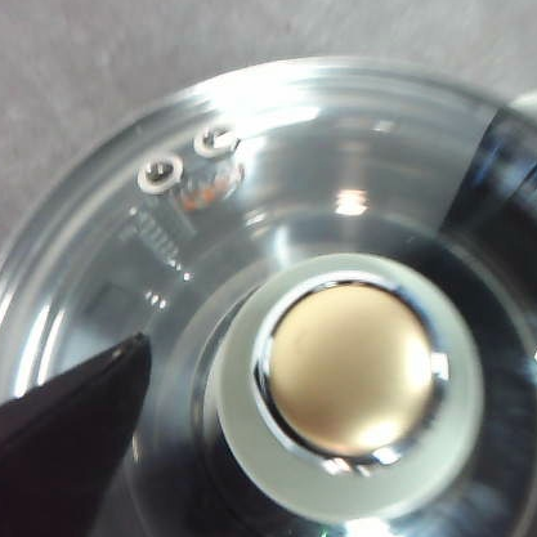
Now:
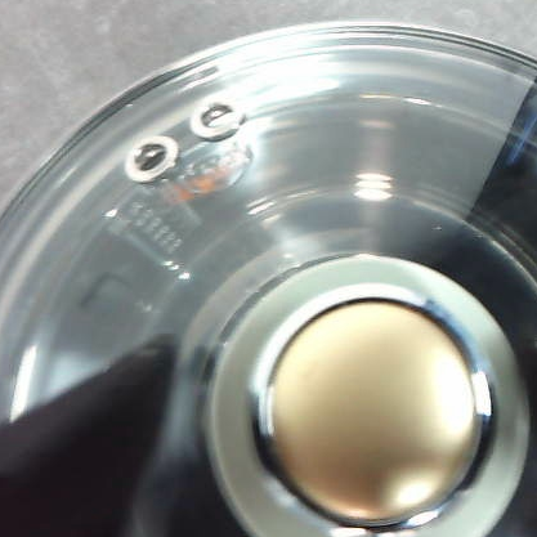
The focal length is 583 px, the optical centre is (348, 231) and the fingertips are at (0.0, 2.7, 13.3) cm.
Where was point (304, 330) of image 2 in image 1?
[295, 305]
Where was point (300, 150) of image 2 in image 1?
[287, 169]
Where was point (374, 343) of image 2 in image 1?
[352, 316]
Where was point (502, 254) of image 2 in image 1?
[469, 263]
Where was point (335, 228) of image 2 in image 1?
[319, 239]
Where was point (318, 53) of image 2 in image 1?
[304, 88]
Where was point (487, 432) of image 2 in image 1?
[441, 388]
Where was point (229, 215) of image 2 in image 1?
[226, 225]
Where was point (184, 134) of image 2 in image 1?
[187, 154]
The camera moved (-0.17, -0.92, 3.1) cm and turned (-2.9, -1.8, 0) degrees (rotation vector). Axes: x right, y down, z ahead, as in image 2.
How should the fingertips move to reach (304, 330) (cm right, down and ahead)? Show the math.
Match in image 1: (295, 305)
Lens distortion: small
Corrected for the turn = (295, 305) rotated by (2.9, 1.8, 0) degrees = (314, 275)
Shift in y = 275 - 330 = -55 px
Pixels from centre = 275 - 231 = 44 px
Depth = (focal length * move down - pixels from centre * move ahead) / shift = (583 * (-0.92) - 44 * 3.1) / (-55) = (-536.36 - 136.4) / (-55) = -672.76 / (-55) = 12.2 cm
Right of the camera = (x - centre x) * depth / focal length = (304 - 348) * 12.2 / 583 = -0.9 cm
Down from the camera = (y - centre y) * depth / focal length = (330 - 231) * 12.2 / 583 = 2.1 cm
From the fingertips = (right, down, depth) - fingertips = (-0.9, 2.1, 12.2) - (0.0, 2.7, 13.3) = (-0.9, -0.6, -1.1) cm
Between the fingers? yes
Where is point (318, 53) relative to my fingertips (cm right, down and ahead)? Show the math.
Match in image 1: (304, 88)
Lens distortion: small
Corrected for the turn = (304, 88) rotated by (2.9, 1.8, 0) degrees = (322, 57)
Shift in x = 322 - 318 = 4 px, too small to triangulate
Estimated depth: about 19.5 cm
Right of the camera = (x - centre x) * depth / focal length = (318 - 348) * 19.5 / 583 = -1.0 cm
Down from the camera = (y - centre y) * depth / focal length = (53 - 231) * 19.5 / 583 = -6.0 cm
From the fingertips = (right, down, depth) - fingertips = (-1.0, -6.0, 19.5) - (0.0, 2.7, 13.3) = (-1.0, -8.7, 6.2) cm
Between the fingers? no
